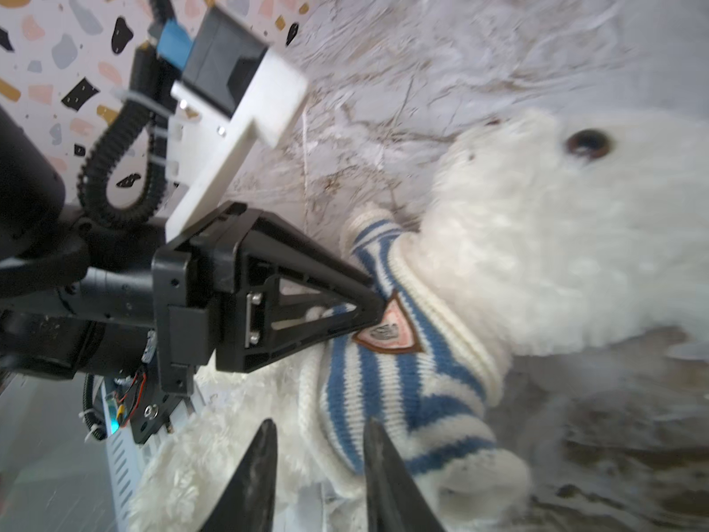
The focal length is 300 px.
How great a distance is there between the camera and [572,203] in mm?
130

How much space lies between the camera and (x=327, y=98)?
40.9 cm

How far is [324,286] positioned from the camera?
0.477ft

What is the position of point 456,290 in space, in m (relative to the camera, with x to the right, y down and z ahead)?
(0.047, 0.011, 0.149)

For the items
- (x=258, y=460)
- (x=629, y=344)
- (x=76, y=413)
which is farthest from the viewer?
(x=76, y=413)

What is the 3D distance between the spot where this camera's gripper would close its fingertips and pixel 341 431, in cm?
3.6

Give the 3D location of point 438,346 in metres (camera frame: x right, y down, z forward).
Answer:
(0.035, 0.033, 0.135)

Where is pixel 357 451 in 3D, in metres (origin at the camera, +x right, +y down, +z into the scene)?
(0.000, 0.071, 0.124)

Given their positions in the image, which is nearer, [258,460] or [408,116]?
[258,460]

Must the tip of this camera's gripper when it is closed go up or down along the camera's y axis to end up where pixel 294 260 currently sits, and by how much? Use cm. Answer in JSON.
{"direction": "up", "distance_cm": 5.2}

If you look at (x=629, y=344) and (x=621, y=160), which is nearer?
(x=621, y=160)

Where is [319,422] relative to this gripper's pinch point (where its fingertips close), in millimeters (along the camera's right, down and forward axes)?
(-4, 14, 36)

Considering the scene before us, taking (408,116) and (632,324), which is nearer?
(632,324)

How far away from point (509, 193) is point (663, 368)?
11.8cm

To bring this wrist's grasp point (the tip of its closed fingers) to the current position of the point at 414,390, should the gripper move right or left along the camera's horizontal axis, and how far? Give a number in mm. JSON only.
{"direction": "right", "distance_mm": 36}

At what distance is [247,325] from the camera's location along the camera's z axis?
13.4 cm

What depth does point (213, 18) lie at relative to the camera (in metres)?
0.11

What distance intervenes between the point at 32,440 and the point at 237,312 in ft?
1.68

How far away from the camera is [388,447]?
8.1cm

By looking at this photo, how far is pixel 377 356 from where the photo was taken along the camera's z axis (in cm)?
13.9

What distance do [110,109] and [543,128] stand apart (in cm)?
61.6

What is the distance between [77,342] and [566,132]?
1.290 feet

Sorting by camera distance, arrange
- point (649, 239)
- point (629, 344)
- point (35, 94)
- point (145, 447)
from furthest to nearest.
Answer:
point (35, 94), point (145, 447), point (629, 344), point (649, 239)

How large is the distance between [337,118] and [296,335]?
30.8 cm

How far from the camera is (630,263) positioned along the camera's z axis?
12.5 cm

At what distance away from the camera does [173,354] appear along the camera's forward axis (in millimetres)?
116

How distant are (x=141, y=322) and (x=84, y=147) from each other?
1.690 ft
